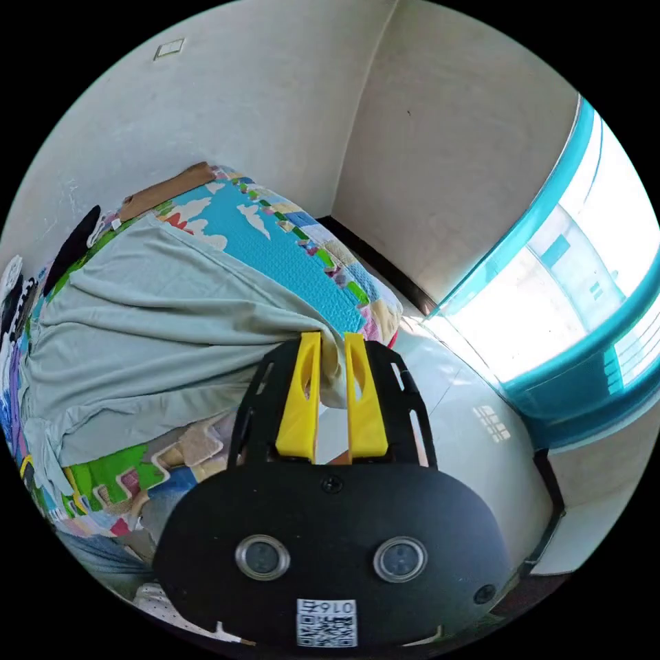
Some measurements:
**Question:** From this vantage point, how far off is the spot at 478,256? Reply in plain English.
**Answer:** Measured from the camera, the spot at 478,256 is 1.11m away.

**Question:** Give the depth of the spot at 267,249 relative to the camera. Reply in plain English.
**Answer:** The estimated depth of the spot at 267,249 from the camera is 0.43m.

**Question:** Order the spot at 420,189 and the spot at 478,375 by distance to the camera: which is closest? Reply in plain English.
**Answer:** When the spot at 420,189 and the spot at 478,375 are compared by distance to the camera, the closer is the spot at 420,189.

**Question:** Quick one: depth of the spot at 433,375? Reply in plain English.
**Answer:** Seen from the camera, the spot at 433,375 lies at a depth of 1.45m.

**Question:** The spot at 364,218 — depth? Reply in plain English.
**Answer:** The spot at 364,218 has a depth from the camera of 1.58m.

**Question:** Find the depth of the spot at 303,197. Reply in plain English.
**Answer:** The distance from the camera to the spot at 303,197 is 1.38m.

